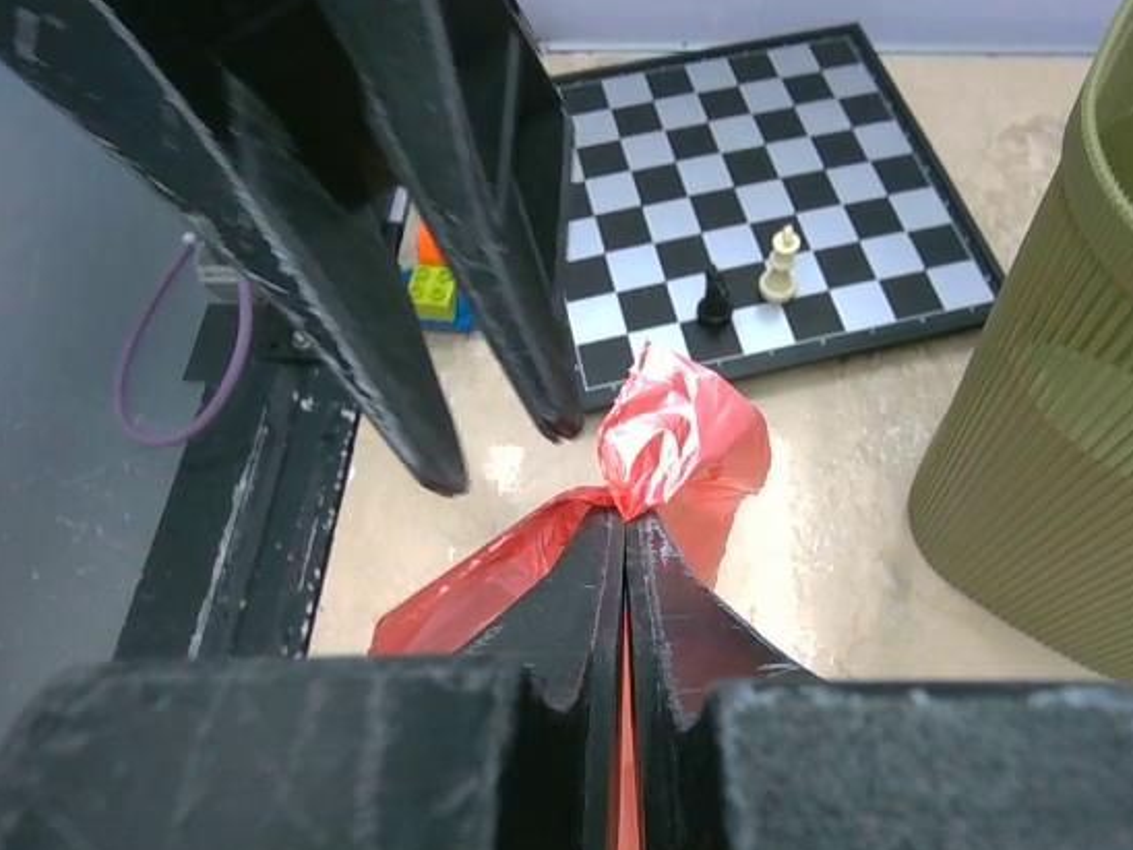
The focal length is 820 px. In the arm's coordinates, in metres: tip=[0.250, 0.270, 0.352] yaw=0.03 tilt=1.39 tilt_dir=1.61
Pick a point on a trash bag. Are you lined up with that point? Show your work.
Trash bag: pixel (685, 443)
Spot straight below the gripper: (626, 524)
Offset right in the image ≈ 0.010 m
Offset up in the image ≈ 0.010 m
Image right, in the arm's axes = (cos(yaw), sin(yaw)) = (cos(0.03), sin(0.03)) = (1.000, 0.030)
Image up, in the arm's axes = (-sin(yaw), cos(yaw)) = (-0.030, 1.000)
Move = offset right × image right + offset up × image up = 0.010 × (1.000, 0.030) + 0.010 × (-0.030, 1.000) = (0.010, 0.010) m
New position = tip + move = (0.250, 0.270) + (0.010, 0.010) = (0.260, 0.280) m
Length of the move = √(0.010² + 0.010²) = 0.014 m
Lined up (within 0.02 m)? 0.014 < 0.02, so yes
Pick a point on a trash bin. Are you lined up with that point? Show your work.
Trash bin: pixel (1098, 484)
Spot straight below the gripper: (626, 524)
Offset right in the image ≈ 0.178 m
Offset up in the image ≈ 0.078 m
Image right, in the arm's axes = (cos(yaw), sin(yaw)) = (cos(0.03), sin(0.03)) = (1.000, 0.030)
Image up, in the arm's axes = (-sin(yaw), cos(yaw)) = (-0.030, 1.000)
Move = offset right × image right + offset up × image up = 0.178 × (1.000, 0.030) + 0.078 × (-0.030, 1.000) = (0.176, 0.083) m
New position = tip + move = (0.250, 0.270) + (0.176, 0.083) = (0.426, 0.353) m
Length of the move = √(0.176² + 0.083²) = 0.195 m
Lined up (within 0.02 m)? 0.195 ≥ 0.02, so no
